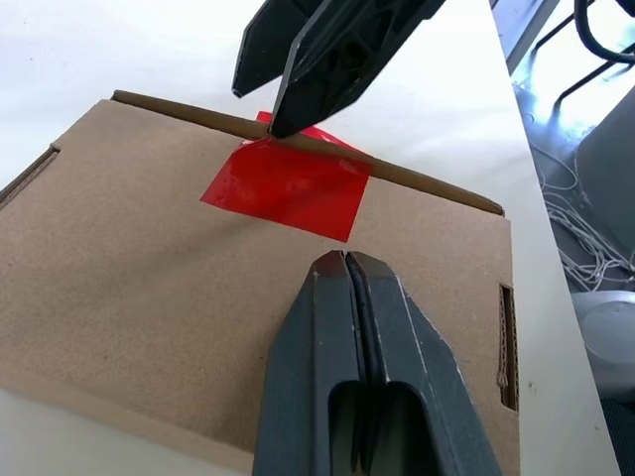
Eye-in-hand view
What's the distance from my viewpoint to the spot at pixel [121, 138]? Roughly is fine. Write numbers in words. Thirteen centimetres
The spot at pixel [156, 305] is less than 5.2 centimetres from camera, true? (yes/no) No
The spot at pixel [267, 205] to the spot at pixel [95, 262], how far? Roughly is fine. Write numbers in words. Five centimetres
